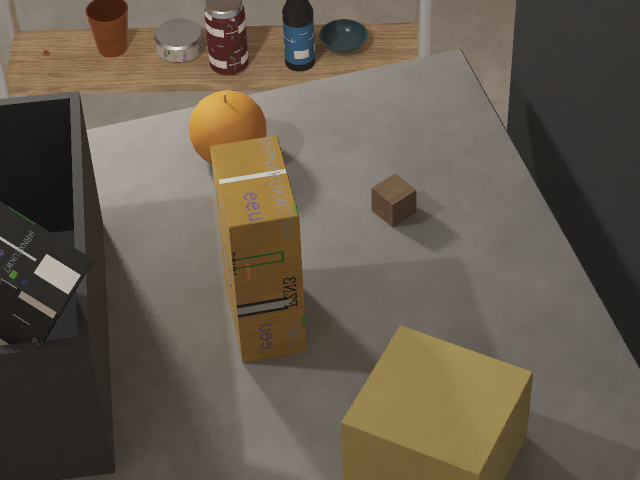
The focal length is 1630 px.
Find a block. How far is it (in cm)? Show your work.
Location: (393, 200)
Endpoints: (374, 212), (413, 187)
Size in the image = √((413 − 374)² + (212 − 187)²) = 46 px
True size ≈ 4.7 cm
Distance = focal length × true size ÷ size in the image = 1630 × 4.7 ÷ 46 = 166.5 cm
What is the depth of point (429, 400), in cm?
131.9
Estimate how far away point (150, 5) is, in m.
3.308
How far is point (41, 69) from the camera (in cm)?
278.9
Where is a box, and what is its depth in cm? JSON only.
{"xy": [436, 414], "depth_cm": 130.9}
